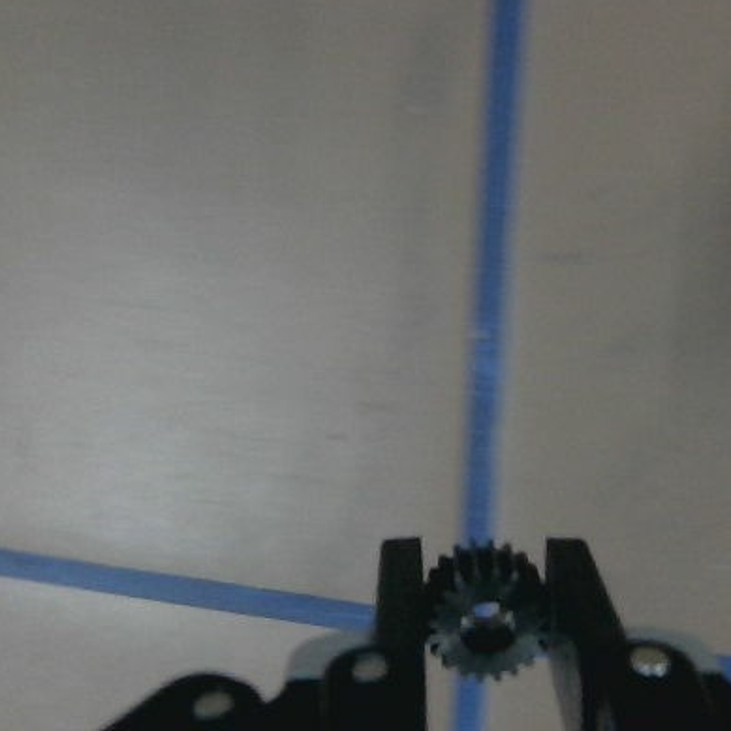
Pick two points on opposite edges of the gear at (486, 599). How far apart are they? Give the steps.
Real size ~ 2.2 cm
Opposite edges: (484, 546), (489, 675)
Size in pixels = sqrt((489 - 484)**2 + (675 - 546)**2) = 129 px
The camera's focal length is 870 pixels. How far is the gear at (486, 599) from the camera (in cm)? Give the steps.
Depth = focal length * real size / size in pixels = 870 * 2.2 / 129 = 14.8 cm
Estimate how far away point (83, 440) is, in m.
0.282
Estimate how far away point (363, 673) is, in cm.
11.2
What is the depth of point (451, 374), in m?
0.261
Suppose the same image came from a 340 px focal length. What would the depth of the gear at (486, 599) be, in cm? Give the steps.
Depth = focal length * real size / size in pixels = 340 * 2.2 / 129 = 5.8 cm
